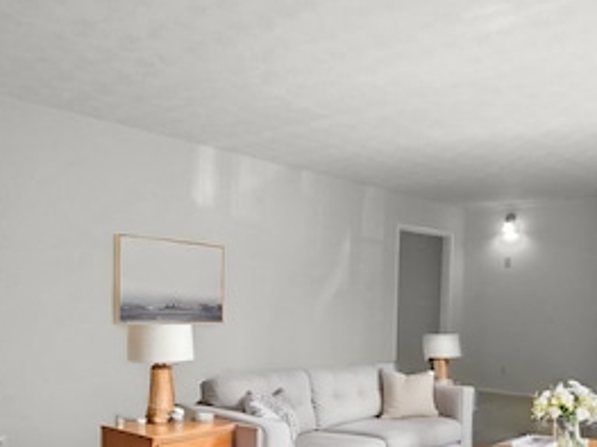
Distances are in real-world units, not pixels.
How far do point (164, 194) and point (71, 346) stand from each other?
1355mm

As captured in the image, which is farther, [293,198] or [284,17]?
[293,198]

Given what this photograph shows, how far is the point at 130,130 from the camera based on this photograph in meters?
5.19

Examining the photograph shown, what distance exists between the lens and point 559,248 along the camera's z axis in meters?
8.33

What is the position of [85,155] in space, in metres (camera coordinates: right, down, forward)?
(-1.45, -0.45, 4.88)

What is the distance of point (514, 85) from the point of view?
4.03 metres

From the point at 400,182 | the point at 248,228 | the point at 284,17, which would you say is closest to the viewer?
the point at 284,17

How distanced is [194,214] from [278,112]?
1.33 metres

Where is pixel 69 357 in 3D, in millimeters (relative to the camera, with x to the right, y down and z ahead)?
(-1539, 912, 4683)

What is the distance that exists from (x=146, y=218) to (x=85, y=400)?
1.38 m

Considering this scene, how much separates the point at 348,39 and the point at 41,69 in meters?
1.72

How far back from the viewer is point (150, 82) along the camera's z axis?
413 centimetres

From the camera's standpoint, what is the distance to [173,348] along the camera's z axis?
3.74 metres

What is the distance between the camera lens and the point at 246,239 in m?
6.08

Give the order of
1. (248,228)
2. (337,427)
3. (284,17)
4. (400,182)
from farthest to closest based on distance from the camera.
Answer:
1. (400,182)
2. (248,228)
3. (337,427)
4. (284,17)

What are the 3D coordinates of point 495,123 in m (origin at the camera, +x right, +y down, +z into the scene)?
(1.36, -0.67, 4.88)

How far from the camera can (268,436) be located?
12.0 feet

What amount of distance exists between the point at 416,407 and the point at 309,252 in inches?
82.3

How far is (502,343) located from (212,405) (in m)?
5.45

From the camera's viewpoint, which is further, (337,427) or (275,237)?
(275,237)

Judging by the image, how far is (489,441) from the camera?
5933 millimetres

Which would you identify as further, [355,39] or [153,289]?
[153,289]

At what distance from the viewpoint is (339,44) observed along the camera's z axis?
3.46 m
